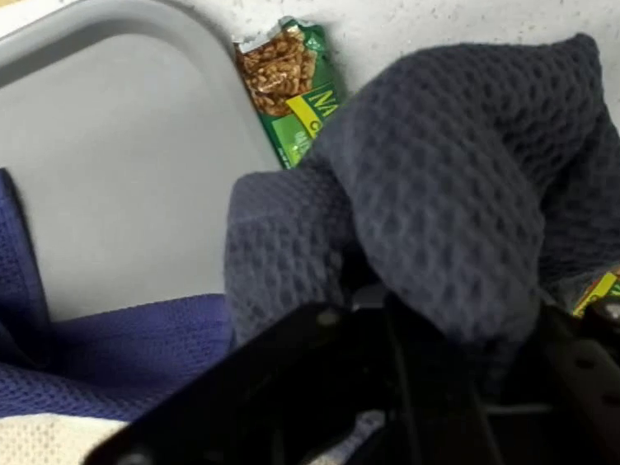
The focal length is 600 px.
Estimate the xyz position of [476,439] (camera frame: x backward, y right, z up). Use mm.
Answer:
(-81, 22, -27)

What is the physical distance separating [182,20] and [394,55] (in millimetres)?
106

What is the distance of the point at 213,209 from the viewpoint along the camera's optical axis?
0.337m

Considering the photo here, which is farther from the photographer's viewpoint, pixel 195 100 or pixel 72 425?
pixel 72 425

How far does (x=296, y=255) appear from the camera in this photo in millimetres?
138

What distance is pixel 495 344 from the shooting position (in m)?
0.112

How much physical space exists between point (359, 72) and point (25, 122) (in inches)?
6.97

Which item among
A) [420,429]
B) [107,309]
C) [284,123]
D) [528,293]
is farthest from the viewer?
[107,309]

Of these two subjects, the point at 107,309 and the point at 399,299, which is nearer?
the point at 399,299

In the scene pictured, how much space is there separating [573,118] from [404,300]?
0.202ft

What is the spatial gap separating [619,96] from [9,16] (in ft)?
1.031

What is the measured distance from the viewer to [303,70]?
0.286 meters

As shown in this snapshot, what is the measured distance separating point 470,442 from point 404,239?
4.5 cm

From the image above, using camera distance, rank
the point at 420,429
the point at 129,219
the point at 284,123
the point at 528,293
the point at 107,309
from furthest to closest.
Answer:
the point at 107,309 → the point at 129,219 → the point at 284,123 → the point at 528,293 → the point at 420,429

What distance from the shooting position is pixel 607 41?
0.300 metres

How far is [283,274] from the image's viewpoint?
0.139 m

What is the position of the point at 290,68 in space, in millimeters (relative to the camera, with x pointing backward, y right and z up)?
(-286, -9, 79)

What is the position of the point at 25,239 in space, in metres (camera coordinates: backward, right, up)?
(-0.343, -0.161, -0.004)

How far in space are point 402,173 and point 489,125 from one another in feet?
0.079

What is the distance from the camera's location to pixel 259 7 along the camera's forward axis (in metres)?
0.294

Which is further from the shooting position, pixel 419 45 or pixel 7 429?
pixel 7 429

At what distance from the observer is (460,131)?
11.9 cm

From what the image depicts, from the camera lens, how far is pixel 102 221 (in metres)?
0.342
